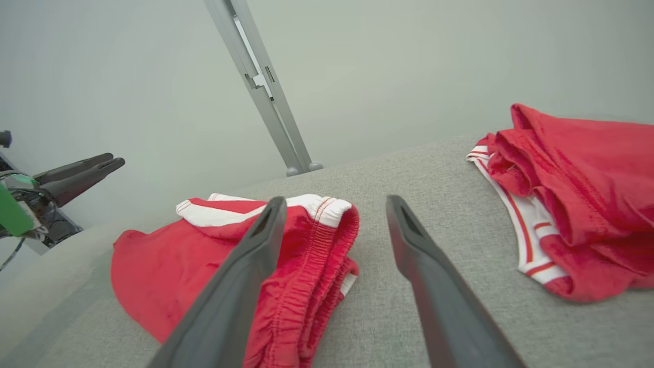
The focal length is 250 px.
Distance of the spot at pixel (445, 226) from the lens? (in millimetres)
214 mm.

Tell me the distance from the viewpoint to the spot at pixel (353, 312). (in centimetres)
17.8 cm.

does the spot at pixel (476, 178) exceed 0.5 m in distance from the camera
No.

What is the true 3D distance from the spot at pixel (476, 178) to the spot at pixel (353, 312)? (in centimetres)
17.9 cm.

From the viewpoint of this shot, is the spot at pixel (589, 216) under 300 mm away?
Yes.

